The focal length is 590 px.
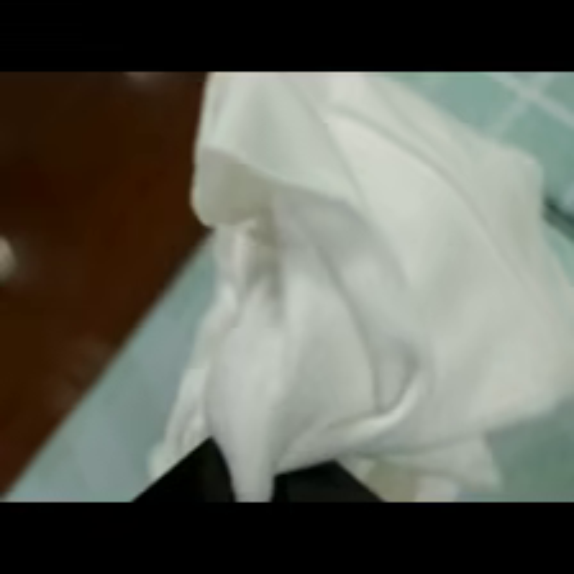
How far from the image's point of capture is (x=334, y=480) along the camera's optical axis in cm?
14.2

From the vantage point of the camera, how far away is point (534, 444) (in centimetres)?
26.2

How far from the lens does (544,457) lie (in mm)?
258

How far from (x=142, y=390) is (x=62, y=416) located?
0.251 feet

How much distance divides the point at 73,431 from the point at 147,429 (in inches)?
2.79

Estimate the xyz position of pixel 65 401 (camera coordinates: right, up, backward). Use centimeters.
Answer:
(-13.8, -6.2, -44.0)

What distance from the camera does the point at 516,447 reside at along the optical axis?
0.266 metres

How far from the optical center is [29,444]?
445 mm

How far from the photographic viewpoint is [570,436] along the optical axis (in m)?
0.255

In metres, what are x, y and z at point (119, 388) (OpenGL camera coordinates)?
(-0.092, -0.049, -0.416)

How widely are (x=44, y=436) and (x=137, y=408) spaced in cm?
9.0

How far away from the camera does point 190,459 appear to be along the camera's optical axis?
0.154 meters

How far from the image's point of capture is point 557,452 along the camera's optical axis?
0.257m

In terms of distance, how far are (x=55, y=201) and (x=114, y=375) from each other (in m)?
0.169

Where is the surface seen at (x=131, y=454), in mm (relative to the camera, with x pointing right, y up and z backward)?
(-78, -91, -392)

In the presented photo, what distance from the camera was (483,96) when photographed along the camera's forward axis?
324 mm

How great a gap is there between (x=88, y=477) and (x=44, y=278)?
0.556ft

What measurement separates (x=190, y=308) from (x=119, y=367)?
0.071 meters
